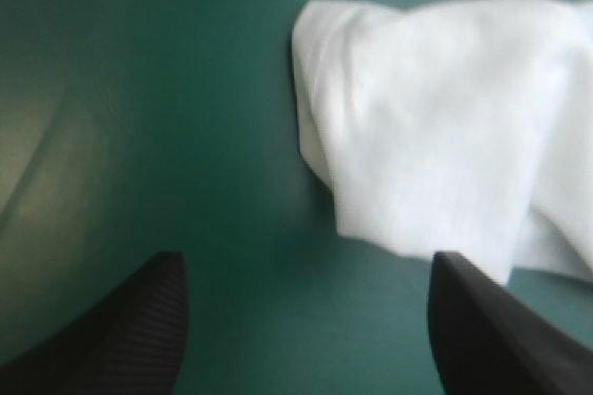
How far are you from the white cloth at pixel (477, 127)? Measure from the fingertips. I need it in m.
0.090m from the fingertips.
